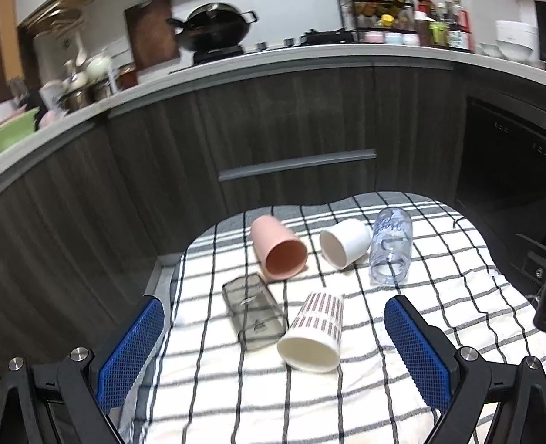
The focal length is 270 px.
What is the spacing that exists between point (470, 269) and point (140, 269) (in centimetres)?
109.2

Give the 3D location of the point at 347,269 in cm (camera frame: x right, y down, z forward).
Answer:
(12.2, 7.7, 42.4)

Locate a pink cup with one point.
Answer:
(279, 248)

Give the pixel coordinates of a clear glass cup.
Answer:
(390, 246)

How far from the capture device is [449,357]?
0.204 feet

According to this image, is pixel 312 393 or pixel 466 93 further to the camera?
pixel 466 93

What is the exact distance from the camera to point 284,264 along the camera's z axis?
1.448 ft

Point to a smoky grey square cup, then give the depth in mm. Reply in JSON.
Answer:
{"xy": [253, 311], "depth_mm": 324}

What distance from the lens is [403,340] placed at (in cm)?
8.9

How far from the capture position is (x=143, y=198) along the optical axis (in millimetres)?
1000

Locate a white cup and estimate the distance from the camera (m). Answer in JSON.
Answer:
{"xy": [342, 242], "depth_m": 0.390}

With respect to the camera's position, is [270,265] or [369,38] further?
[369,38]

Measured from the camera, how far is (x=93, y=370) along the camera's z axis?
0.06 meters

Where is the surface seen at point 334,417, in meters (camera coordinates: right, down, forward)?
(0.069, 0.219, 0.235)

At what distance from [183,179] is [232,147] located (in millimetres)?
225

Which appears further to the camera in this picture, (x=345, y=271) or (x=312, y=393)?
(x=345, y=271)

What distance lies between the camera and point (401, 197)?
56.4 centimetres

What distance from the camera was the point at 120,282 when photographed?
83.4cm

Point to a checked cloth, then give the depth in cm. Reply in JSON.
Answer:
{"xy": [364, 405], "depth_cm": 23.9}

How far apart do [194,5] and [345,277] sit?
4.711 ft

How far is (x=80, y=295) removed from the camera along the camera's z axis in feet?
1.99

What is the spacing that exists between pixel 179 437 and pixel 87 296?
1.990 feet
